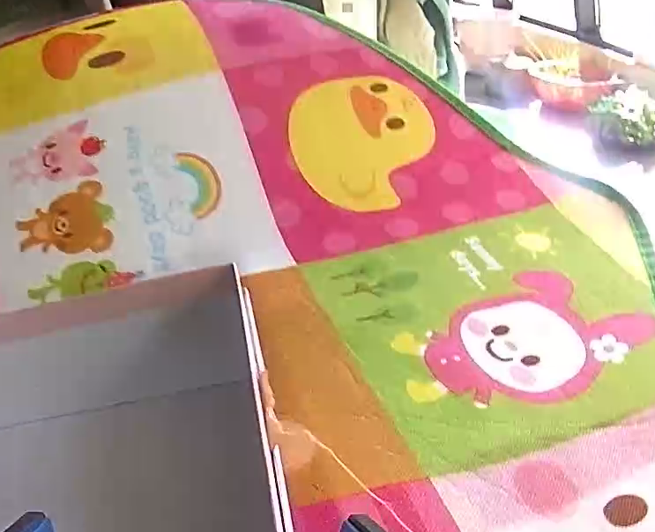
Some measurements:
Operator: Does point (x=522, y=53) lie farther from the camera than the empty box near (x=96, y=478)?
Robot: yes
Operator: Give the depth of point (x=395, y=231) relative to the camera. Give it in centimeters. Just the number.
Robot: 45.2
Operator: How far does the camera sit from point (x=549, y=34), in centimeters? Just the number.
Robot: 253.2
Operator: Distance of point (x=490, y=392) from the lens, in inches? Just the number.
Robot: 12.6
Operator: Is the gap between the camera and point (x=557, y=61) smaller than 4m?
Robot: yes
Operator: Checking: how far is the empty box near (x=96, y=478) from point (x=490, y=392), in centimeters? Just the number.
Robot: 19.2
